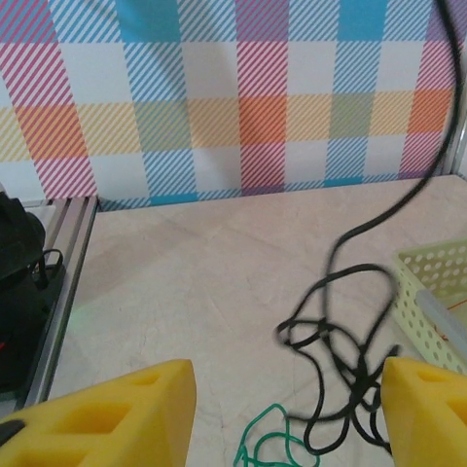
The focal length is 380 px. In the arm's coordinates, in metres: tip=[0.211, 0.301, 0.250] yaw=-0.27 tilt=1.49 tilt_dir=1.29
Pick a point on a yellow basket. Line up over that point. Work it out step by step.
Yellow basket: at (462, 267)
Spot straight below the gripper: below the image
Error right in the image ~ 0.221 m
Error up in the image ~ 0.309 m
Image right, in the arm's axes = (cos(yaw), sin(yaw)) = (cos(-0.27), sin(-0.27)) = (0.964, -0.267)
Image up, in the arm's axes = (-sin(yaw), cos(yaw)) = (0.267, 0.964)
Move = error right * image right + error up * image up = 0.221 * (0.964, -0.267) + 0.309 * (0.267, 0.964) = (0.296, 0.239) m
Target = tip + move = (0.211, 0.301) + (0.296, 0.239) = (0.507, 0.540) m
Distance to move = sqrt(0.296**2 + 0.239**2) = 0.380 m
Lined up before the move (within 0.02 m)? 0.380 >= 0.02, so no
